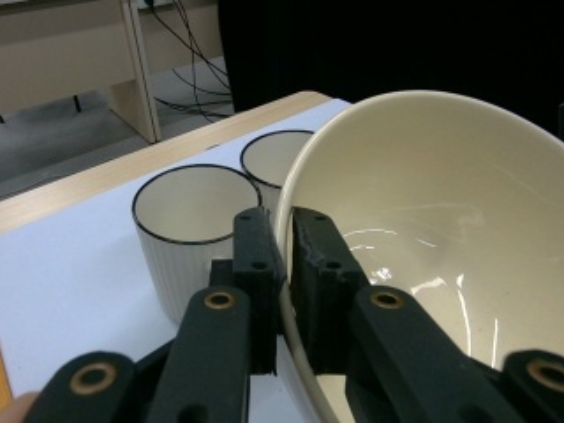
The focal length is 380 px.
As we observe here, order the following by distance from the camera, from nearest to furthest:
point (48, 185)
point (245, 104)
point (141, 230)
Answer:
point (141, 230)
point (48, 185)
point (245, 104)

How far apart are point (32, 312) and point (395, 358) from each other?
1.072 ft

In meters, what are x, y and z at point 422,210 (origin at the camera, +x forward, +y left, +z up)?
(0.156, -0.055, 0.000)

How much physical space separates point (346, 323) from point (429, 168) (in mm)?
82

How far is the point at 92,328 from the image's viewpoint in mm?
282

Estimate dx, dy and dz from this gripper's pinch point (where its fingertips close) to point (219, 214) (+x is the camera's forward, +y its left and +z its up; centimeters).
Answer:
(19.2, 5.0, 0.6)

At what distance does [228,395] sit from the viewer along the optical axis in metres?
0.05

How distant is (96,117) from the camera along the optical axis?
207.2 centimetres

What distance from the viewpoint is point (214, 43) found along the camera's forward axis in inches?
70.04

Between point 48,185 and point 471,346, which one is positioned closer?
point 471,346

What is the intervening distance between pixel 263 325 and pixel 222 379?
2.5cm

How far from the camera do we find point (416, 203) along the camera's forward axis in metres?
0.15

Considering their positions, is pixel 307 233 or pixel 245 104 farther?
pixel 245 104

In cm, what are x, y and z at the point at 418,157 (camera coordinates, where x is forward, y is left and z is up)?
(13.4, -4.6, 1.8)

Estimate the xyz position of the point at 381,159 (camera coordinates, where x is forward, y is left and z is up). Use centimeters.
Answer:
(13.1, -3.3, 1.7)

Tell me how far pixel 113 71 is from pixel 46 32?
293 mm

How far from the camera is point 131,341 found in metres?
0.28

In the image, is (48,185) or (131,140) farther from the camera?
(131,140)

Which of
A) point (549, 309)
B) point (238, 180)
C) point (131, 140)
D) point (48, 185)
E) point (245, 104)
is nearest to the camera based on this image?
point (549, 309)

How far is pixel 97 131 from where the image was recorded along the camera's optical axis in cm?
194.2

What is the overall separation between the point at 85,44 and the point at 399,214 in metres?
1.64

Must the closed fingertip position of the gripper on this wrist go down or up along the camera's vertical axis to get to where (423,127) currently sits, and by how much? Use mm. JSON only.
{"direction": "up", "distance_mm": 34}

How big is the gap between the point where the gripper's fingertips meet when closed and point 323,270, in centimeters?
4.0

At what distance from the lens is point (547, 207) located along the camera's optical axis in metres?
0.12

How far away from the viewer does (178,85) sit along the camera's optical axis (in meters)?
2.37

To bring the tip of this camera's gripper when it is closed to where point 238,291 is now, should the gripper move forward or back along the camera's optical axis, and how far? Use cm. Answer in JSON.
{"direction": "back", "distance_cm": 4.2}

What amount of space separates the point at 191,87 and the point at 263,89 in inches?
32.98
